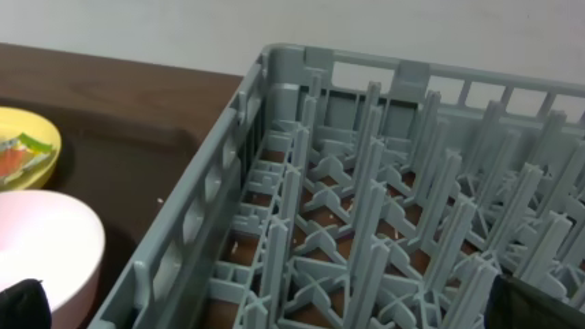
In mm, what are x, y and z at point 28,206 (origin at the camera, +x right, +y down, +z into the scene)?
(-181, 29, 289)

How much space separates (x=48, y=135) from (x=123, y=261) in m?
0.17

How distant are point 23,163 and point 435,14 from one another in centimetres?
48.2

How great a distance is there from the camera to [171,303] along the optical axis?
22.8 centimetres

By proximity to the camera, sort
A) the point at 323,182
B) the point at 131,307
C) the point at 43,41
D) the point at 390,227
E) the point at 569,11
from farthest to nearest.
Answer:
the point at 43,41
the point at 569,11
the point at 323,182
the point at 390,227
the point at 131,307

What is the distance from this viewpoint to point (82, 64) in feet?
1.94

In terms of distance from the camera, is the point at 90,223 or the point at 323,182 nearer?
the point at 90,223

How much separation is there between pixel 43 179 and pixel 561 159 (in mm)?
476

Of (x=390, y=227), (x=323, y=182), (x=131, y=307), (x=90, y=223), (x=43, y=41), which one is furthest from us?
(x=43, y=41)

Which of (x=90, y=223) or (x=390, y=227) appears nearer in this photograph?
(x=90, y=223)

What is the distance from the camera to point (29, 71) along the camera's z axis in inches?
21.97

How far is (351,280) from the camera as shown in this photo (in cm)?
31.7

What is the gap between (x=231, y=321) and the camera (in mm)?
284

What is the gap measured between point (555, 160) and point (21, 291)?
1.556ft

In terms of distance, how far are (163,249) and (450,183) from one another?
0.21m

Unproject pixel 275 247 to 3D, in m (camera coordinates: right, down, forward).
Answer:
(-0.010, 0.045, 0.241)

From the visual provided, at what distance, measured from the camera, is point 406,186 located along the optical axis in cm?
41.5

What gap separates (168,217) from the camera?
0.720ft

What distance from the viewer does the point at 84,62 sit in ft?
1.97

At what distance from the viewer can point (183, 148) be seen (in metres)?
0.45

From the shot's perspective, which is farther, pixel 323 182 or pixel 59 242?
pixel 323 182

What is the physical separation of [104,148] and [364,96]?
0.891 feet

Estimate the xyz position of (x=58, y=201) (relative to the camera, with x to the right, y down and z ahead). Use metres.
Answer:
(-0.160, 0.025, 0.292)
